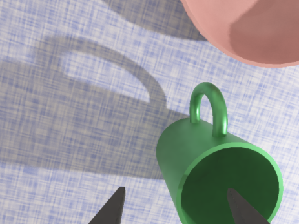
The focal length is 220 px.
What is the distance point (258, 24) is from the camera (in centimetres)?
22.3

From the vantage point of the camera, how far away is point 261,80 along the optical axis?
23.6 cm

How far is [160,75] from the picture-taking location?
0.225 meters

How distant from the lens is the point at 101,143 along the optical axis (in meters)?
0.228

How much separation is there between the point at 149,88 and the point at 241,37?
101 mm

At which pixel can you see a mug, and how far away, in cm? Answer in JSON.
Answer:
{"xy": [215, 171], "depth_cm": 23.3}

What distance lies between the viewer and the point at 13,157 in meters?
0.221

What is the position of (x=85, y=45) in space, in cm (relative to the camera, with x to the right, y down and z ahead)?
(-6.0, -6.1, 21.5)

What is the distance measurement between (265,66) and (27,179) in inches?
9.60

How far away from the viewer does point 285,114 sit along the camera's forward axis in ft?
0.801

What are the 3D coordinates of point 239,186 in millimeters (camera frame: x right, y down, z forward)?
(78, 64, 188)

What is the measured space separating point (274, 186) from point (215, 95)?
0.073m

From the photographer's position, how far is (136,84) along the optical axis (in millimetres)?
224

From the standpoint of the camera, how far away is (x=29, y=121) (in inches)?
8.60
